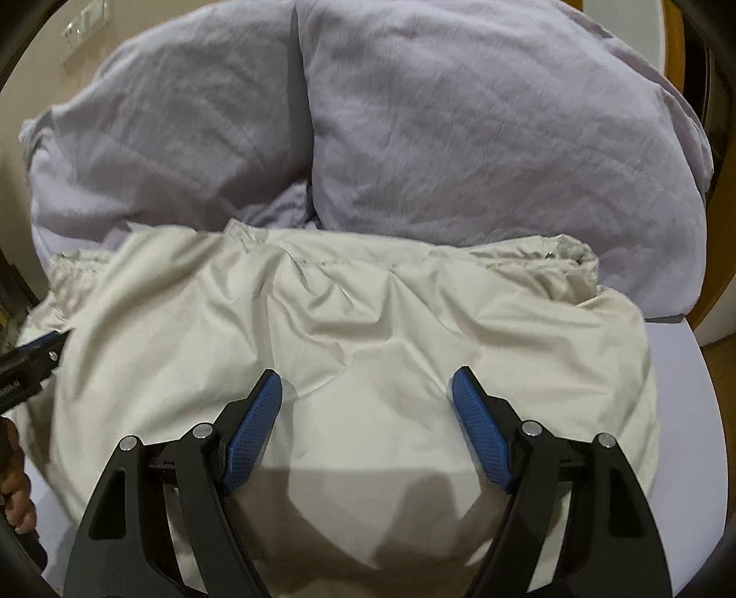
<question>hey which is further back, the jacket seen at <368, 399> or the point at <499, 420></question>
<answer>The jacket seen at <368, 399>.</answer>
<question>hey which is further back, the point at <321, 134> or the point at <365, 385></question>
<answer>The point at <321, 134>.</answer>
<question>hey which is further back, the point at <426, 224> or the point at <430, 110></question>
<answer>The point at <426, 224>.</answer>
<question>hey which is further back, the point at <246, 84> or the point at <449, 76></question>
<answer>The point at <246, 84>.</answer>
